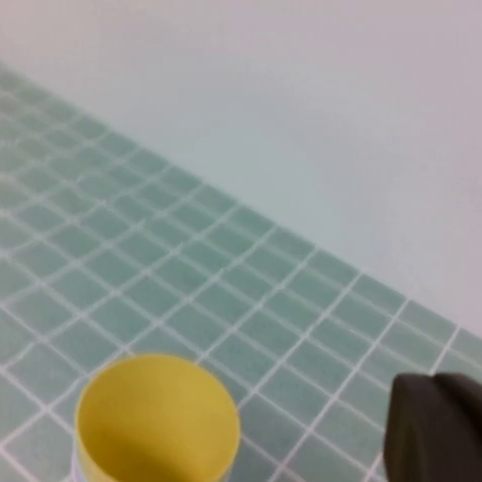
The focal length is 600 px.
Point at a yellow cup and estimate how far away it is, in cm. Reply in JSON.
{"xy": [158, 421], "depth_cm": 31.7}
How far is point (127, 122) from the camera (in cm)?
70.3
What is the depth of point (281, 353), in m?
0.491
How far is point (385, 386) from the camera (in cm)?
48.3
